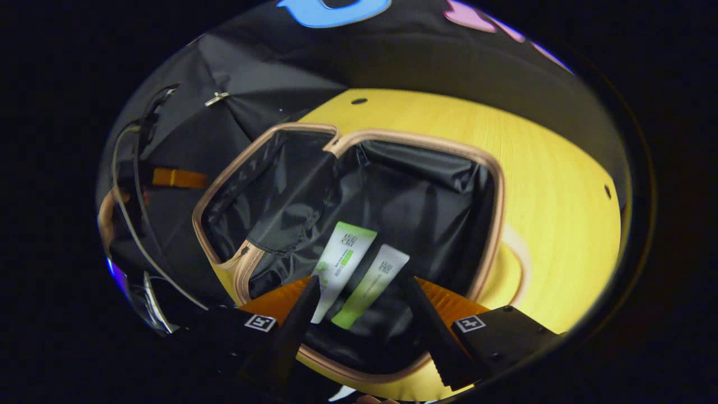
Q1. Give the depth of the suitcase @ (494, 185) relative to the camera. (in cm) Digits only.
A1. 14.5

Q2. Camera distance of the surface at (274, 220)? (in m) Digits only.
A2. 0.179

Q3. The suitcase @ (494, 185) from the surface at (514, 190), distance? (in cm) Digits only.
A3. 12.1

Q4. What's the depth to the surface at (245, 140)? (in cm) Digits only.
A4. 57.0

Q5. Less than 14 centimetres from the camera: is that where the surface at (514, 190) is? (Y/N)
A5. N

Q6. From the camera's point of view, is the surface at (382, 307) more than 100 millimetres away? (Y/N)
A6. Y

